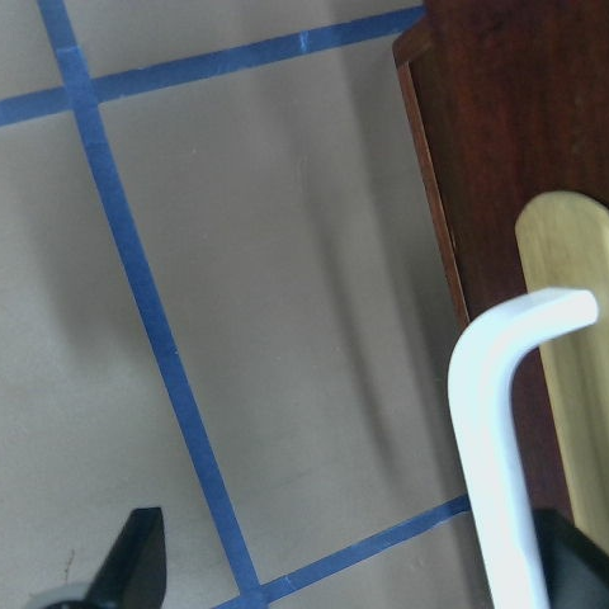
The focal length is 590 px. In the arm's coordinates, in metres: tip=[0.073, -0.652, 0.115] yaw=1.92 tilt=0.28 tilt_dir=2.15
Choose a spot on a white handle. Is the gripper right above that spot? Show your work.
White handle: pixel (489, 352)
Spot straight below the gripper: (254, 419)
Offset right in the picture ≈ 0.025 m
Offset up in the picture ≈ 0.048 m
Picture right, in the arm's axes = (cos(yaw), sin(yaw)) = (cos(1.92), sin(1.92)) = (-0.342, 0.940)
Picture up, in the arm's axes = (-sin(yaw), cos(yaw)) = (-0.940, -0.342)
Move = offset right × picture right + offset up × picture up = 0.025 × (-0.342, 0.940) + 0.048 × (-0.940, -0.342) = (-0.054, 0.007) m
Goal = tip + move = (0.073, -0.652) + (-0.054, 0.007) = (0.019, -0.645) m
Length of the move = √((-0.054)² + 0.007²) = 0.054 m
Lined up (within 0.02 m)? 0.054 ≥ 0.02, so no
